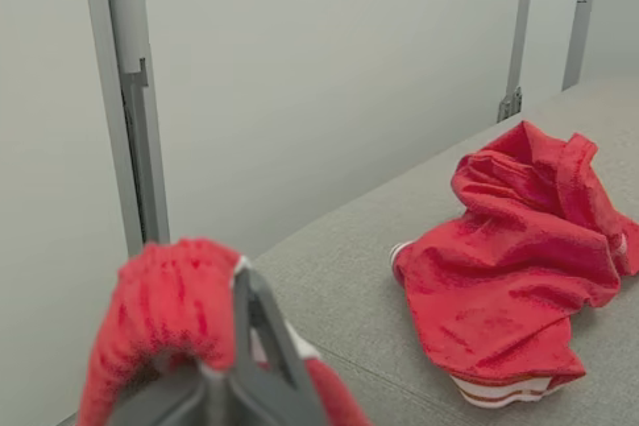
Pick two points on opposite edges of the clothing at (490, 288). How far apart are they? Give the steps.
True size ≈ 16.8 cm
Edges: (419, 337), (611, 205)
Size in pixels = √((611 − 419)² + (337 − 205)²) = 233 px
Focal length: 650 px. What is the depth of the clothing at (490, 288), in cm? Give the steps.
Depth = focal length × true size ÷ size in pixels = 650 × 16.8 ÷ 233 = 46.9 cm
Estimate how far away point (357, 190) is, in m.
1.198
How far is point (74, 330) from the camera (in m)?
0.803
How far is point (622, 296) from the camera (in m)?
0.493
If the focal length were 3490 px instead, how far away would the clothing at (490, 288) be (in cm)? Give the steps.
Depth = focal length × true size ÷ size in pixels = 3490 × 16.8 ÷ 233 = 251.6 cm
